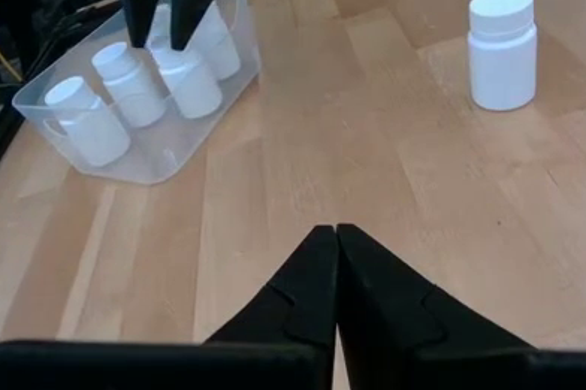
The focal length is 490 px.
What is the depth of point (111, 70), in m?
0.41
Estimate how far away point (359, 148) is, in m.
0.34
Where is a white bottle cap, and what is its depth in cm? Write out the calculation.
Position in the image: (501, 6)
Edge pixels: (470, 11), (532, 11)
Size in the image = 532 - 470 = 62 px
True size ≈ 3.5 cm
Distance = focal length · true size / size in the image = 490 · 3.5 / 62 = 27.7 cm
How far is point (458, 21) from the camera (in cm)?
42.4
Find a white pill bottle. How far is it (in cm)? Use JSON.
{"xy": [501, 39], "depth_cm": 29.1}
